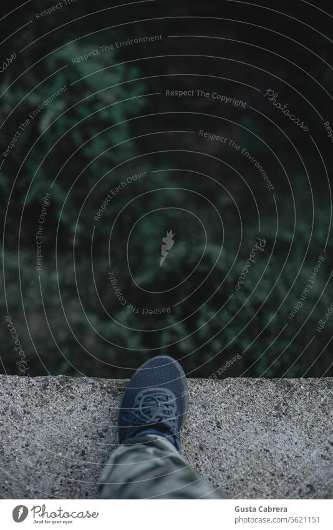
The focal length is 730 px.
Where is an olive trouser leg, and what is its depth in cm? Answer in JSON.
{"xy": [151, 473], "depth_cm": 97.1}
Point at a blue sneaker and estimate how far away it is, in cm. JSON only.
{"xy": [155, 401], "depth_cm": 109.2}
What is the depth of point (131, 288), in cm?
115.8
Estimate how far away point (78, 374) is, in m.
1.12
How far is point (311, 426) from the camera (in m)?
1.07
